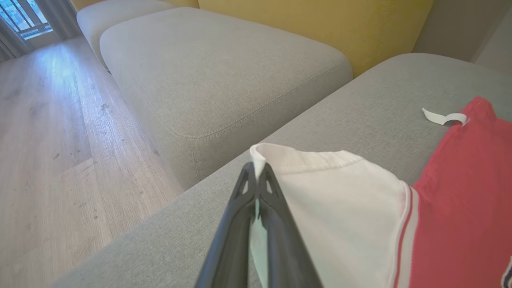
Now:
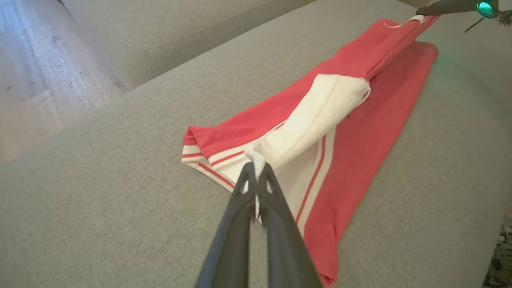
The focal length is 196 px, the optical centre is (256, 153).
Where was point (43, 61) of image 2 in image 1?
[91, 128]
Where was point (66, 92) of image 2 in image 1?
[108, 160]
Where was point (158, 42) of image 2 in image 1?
[203, 131]
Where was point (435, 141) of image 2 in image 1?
out of view
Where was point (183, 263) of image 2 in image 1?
out of view
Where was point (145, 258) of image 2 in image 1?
out of view
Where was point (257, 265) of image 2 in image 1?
out of view
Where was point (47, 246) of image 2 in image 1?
out of view
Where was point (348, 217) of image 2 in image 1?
out of view
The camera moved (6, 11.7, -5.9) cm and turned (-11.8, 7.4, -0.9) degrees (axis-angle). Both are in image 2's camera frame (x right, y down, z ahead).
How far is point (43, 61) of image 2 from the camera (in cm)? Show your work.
Match in image 1: (91, 128)
Lens distortion: too large to triangulate
Estimated depth ≈ 87.2 cm
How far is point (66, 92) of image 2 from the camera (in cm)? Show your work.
Match in image 1: (108, 160)
Lens distortion: too large to triangulate
Estimated depth ≈ 77.4 cm
